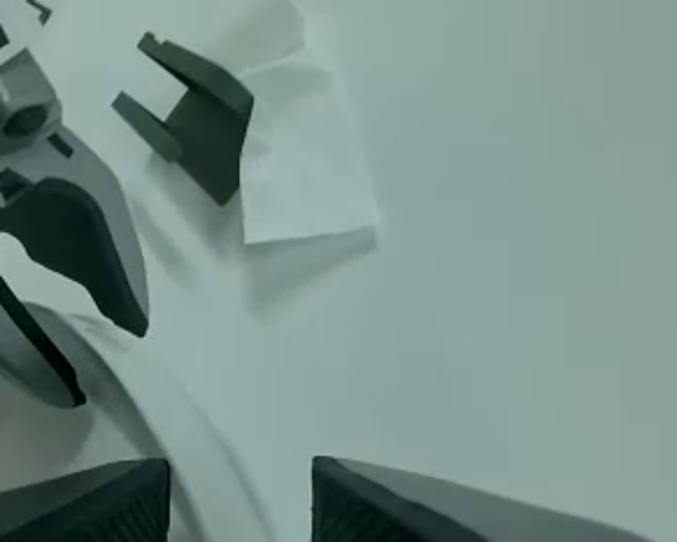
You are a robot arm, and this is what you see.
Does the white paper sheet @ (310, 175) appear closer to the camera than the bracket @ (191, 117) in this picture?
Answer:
Yes.
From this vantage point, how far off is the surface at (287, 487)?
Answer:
0.250 m.
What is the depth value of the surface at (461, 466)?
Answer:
0.221 m.
